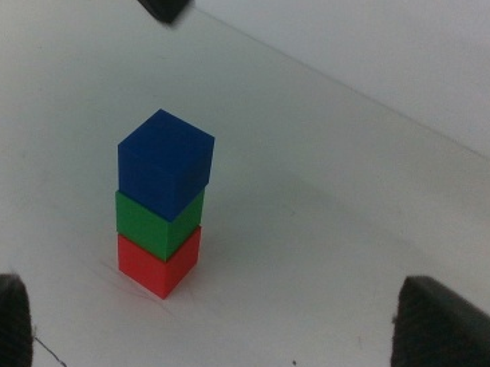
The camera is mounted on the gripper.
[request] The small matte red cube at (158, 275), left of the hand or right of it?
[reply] Left, judging by the image.
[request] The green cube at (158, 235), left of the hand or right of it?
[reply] Left, judging by the image.
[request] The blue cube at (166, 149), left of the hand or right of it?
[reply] Left, judging by the image.
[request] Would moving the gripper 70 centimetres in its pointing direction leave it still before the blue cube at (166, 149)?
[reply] Nope
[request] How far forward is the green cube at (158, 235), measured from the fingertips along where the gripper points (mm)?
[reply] Close to 311 millimetres.
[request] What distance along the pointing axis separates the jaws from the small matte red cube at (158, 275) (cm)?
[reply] Estimated 32.8 centimetres.
